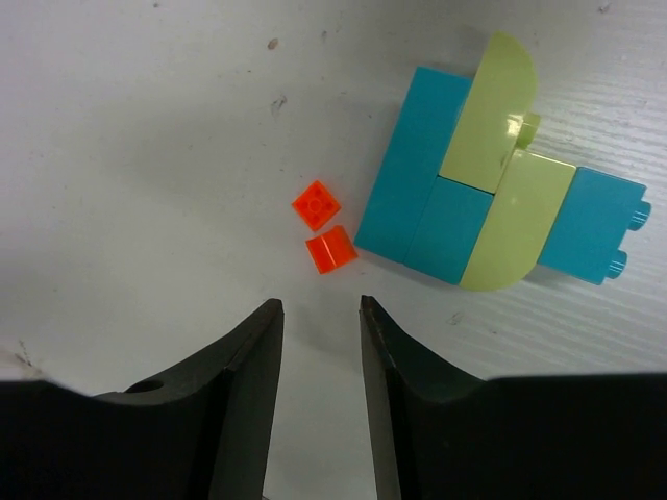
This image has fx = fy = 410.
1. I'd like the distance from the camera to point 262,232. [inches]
7.5 inches
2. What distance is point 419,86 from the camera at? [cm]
13.5 centimetres
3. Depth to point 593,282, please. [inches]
4.8 inches
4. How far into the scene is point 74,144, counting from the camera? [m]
0.223 metres
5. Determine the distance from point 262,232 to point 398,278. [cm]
6.6 centimetres
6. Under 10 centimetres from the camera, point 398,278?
No
